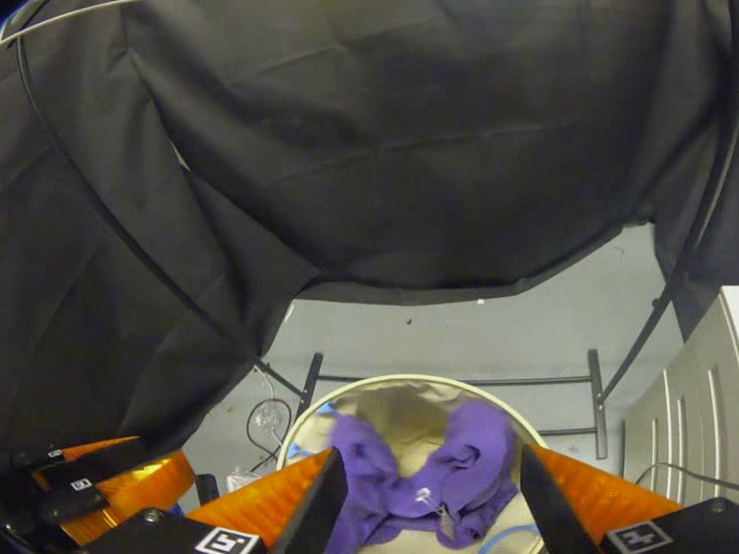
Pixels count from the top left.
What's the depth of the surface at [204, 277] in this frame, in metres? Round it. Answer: about 1.31 metres
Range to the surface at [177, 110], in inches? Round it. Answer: about 36 inches
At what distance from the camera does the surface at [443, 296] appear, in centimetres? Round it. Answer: about 142 centimetres
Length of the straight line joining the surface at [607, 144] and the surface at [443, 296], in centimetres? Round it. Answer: about 89 centimetres
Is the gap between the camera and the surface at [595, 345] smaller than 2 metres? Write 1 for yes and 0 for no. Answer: 1
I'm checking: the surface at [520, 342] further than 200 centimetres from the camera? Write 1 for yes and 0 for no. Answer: 0
